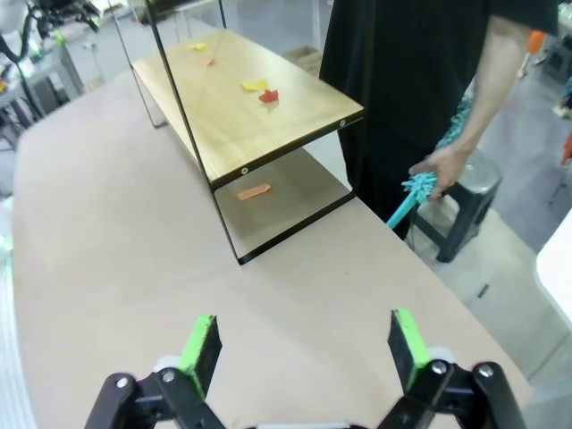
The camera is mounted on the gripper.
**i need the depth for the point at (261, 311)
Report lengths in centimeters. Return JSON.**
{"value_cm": 39.2}

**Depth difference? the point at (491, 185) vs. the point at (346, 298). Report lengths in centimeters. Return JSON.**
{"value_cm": 62.8}

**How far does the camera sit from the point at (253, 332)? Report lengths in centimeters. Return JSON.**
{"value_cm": 37.7}

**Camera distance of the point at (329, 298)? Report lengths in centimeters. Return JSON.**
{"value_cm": 39.5}

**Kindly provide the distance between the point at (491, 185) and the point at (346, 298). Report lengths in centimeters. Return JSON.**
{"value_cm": 96.0}

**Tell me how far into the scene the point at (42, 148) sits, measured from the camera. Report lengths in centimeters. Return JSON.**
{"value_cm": 66.6}

